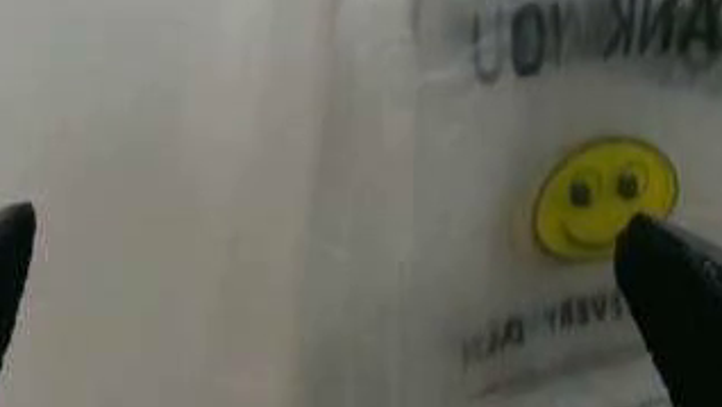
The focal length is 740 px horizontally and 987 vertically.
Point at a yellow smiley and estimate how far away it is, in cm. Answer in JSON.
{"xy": [609, 180], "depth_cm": 47.1}
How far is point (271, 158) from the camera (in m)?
0.48
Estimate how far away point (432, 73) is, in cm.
40.6
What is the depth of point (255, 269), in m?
0.50
